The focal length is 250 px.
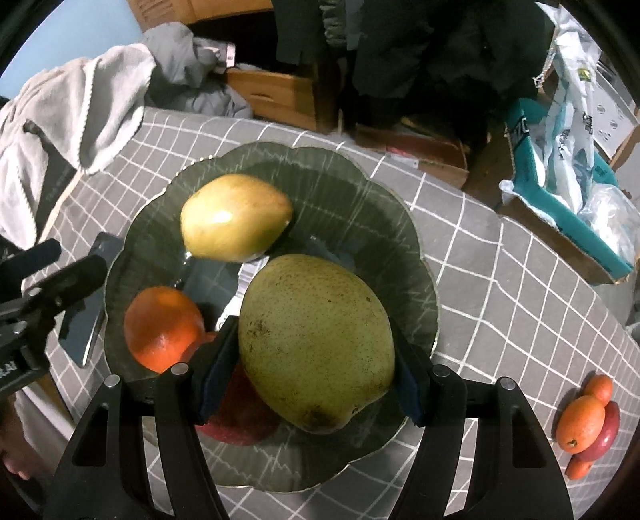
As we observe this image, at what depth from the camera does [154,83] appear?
1.388ft

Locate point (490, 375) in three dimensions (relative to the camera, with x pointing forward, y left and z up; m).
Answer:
(0.131, -0.133, -0.086)

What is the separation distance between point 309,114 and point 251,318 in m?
0.675

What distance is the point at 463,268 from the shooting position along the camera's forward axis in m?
0.161

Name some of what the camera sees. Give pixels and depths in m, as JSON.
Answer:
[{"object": "yellow pear", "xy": [234, 218], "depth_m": 0.150}, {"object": "red fruit", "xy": [236, 422], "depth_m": 0.109}, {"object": "large speckled green pear", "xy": [316, 340], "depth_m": 0.077}, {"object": "dark green scalloped plate", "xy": [360, 192], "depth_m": 0.163}]

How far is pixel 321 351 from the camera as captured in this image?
0.075 metres

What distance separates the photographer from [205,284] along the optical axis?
7.79 inches

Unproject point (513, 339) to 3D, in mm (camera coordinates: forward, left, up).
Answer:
(139, -163, -64)

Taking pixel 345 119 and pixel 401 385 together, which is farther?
pixel 345 119

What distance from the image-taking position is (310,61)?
13.93 inches

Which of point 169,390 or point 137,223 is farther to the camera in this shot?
point 137,223

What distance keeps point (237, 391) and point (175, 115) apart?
336 mm

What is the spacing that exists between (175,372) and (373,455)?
0.137 m

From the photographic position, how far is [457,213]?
0.173 m

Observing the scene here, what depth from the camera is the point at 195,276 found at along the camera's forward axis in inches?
7.99

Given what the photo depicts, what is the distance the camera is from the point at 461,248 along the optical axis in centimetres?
16.6

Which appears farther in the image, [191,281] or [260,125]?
[260,125]
